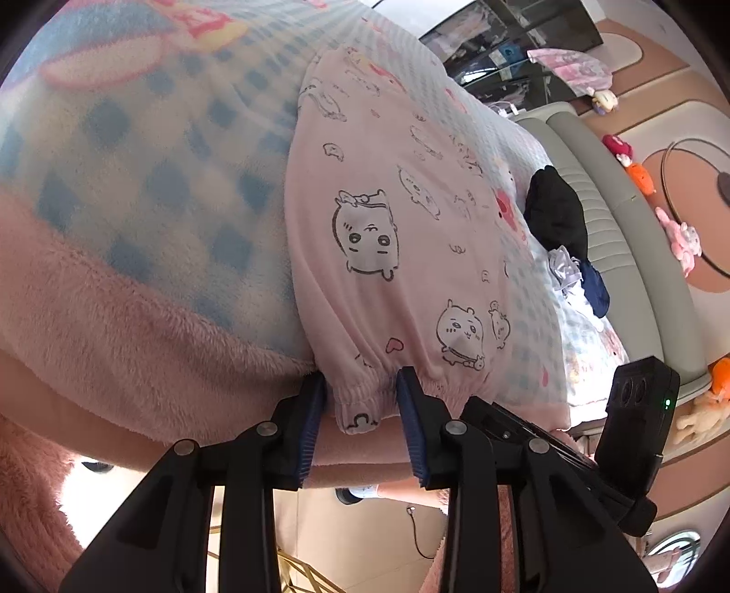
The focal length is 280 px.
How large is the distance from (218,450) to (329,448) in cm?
4.9

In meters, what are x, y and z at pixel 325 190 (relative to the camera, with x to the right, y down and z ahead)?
(-0.014, -0.048, 0.113)

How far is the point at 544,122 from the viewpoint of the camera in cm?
106.2

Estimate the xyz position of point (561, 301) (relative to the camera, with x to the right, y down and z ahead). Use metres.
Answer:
(0.402, -0.002, 0.450)

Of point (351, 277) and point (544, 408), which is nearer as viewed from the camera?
point (351, 277)

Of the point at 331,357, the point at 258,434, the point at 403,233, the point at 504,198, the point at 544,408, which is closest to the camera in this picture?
the point at 258,434

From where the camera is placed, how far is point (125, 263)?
56mm

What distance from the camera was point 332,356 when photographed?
0.096 meters

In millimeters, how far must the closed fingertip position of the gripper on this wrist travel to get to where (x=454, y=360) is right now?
51

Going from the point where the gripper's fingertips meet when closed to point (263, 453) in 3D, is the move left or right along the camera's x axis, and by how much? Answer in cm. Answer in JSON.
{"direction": "left", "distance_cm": 2.5}

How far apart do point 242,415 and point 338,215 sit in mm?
85

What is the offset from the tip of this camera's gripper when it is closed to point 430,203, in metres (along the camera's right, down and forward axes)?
(0.047, -0.100, 0.041)

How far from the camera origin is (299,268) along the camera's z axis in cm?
9.6

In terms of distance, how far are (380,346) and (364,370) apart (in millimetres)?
13

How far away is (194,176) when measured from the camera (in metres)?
0.075

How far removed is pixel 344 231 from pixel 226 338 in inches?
2.51

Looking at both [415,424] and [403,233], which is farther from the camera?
[403,233]

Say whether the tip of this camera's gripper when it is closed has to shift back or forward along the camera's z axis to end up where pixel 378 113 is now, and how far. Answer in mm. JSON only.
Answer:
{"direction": "forward", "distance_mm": 57}

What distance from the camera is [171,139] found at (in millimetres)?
66

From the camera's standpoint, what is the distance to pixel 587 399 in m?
0.366

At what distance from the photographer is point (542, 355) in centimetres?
28.4

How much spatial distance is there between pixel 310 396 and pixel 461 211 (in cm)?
19.2

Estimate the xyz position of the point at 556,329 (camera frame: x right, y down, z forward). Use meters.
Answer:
(0.302, 0.041, 0.351)

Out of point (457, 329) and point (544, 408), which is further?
point (544, 408)

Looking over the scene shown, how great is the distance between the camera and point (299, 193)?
10.5 centimetres

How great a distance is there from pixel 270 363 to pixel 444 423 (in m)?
0.057

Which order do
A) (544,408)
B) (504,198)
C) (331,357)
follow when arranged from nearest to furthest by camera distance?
(331,357) → (544,408) → (504,198)
